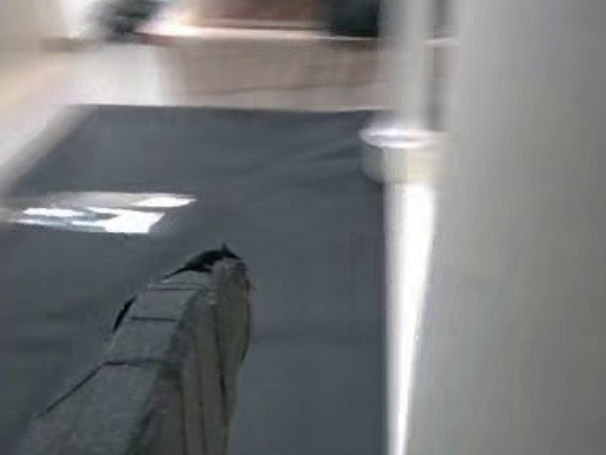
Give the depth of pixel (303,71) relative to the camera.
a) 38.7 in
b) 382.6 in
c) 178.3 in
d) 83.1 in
a
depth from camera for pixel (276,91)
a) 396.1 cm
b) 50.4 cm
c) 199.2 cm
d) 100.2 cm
d
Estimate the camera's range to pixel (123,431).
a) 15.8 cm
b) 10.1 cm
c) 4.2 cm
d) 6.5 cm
d
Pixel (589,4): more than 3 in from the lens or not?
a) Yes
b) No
a
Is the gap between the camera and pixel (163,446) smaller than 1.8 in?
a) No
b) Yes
a
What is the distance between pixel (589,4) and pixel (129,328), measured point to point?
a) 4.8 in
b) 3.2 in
b
